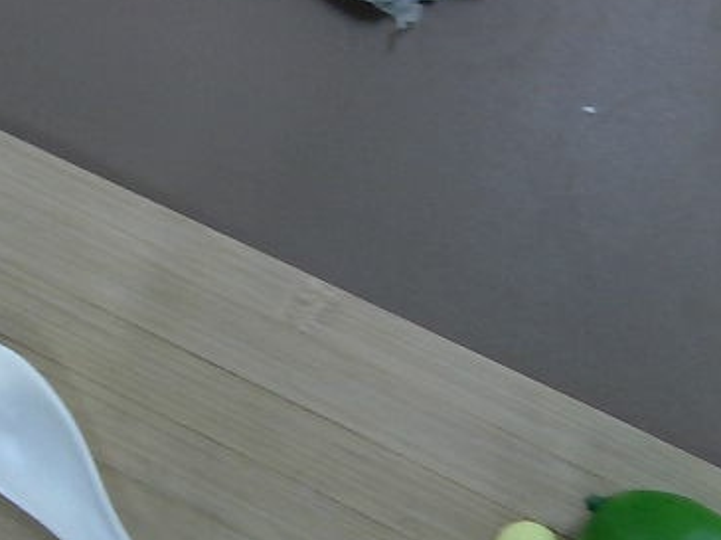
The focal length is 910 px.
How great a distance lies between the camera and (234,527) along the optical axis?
11.35 inches

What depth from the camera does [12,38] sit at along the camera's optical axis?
34.0 centimetres

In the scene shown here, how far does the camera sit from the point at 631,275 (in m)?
0.329

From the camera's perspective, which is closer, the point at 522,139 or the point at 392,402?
the point at 392,402

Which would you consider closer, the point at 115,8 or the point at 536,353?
the point at 536,353

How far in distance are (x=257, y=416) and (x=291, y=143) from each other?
0.333 feet

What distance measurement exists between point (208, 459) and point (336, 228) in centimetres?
9.4

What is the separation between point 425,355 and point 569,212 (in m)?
0.078

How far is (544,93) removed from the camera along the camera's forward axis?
0.345m

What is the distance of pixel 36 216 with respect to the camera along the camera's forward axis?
309mm

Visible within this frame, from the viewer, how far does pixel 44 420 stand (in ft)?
0.921

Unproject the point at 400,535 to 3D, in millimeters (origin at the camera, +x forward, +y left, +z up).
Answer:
(289, -13, -85)

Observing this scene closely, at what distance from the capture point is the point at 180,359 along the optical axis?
0.300 m

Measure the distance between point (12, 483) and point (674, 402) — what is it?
8.73 inches

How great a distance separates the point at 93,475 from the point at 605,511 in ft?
0.509

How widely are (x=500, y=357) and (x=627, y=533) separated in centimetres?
8.0

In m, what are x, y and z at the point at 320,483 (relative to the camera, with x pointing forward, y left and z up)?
(0.292, 0.013, -0.069)

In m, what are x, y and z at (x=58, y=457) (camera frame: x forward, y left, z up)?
(0.279, 0.095, -0.059)

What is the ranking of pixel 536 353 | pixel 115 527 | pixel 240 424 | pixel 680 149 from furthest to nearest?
pixel 680 149
pixel 536 353
pixel 240 424
pixel 115 527

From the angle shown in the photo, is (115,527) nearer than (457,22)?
Yes

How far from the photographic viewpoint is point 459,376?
30.3 centimetres

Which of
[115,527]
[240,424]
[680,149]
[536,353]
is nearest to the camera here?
[115,527]

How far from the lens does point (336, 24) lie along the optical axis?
1.140ft
